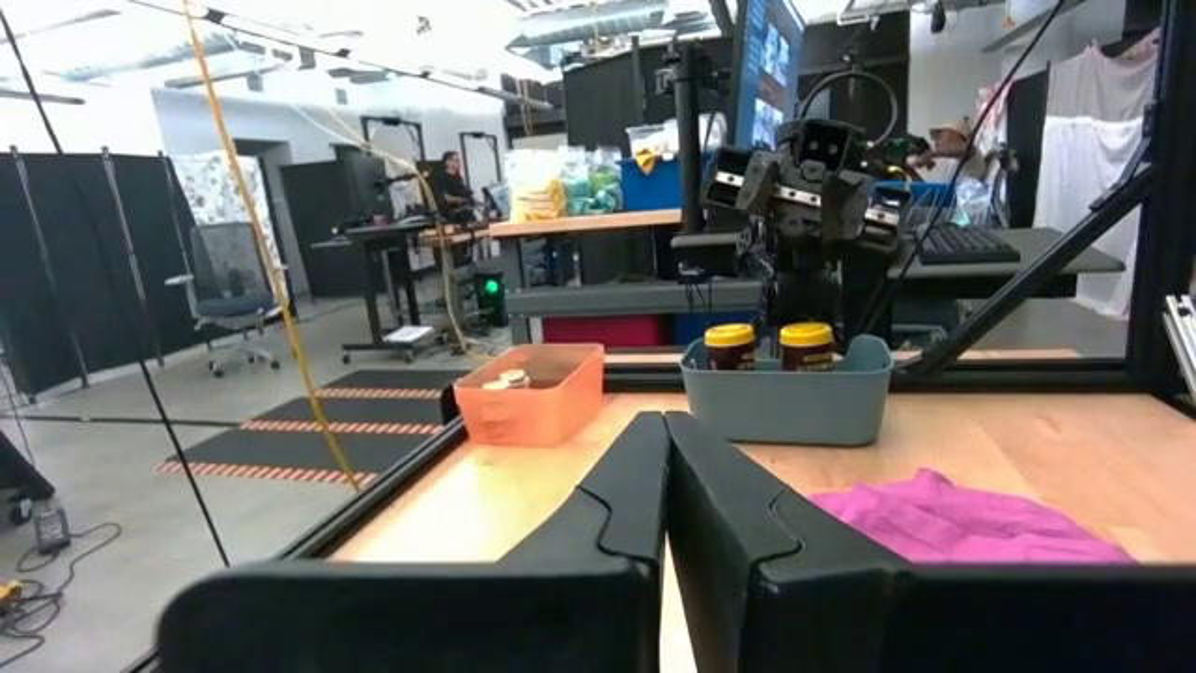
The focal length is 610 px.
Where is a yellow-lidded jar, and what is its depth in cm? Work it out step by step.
Position in the image: (729, 339)
Edges: (705, 346), (755, 346)
Size in the image = 755 − 705 = 50 px
Physical size ≈ 5.0 cm
Depth = focal length × physical size ÷ size in the image = 610 × 5.0 ÷ 50 = 61.0 cm
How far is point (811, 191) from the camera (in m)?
0.569
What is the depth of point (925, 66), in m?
4.650
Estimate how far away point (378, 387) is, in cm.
387.0
